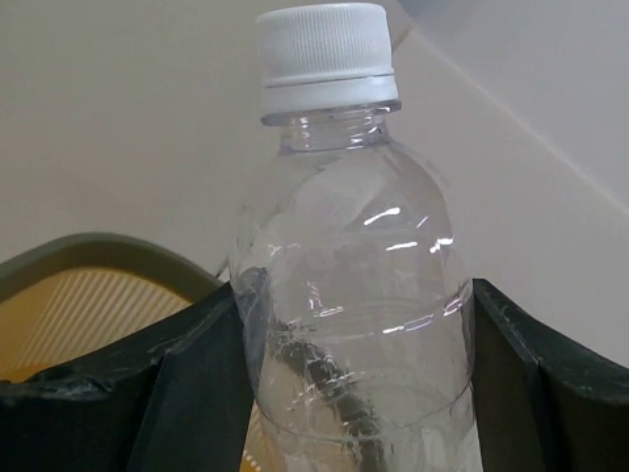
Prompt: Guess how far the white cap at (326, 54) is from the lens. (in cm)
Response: 10.3 centimetres

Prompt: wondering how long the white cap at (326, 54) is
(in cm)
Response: 2.8 centimetres

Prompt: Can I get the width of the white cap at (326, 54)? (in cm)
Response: 2.0 centimetres

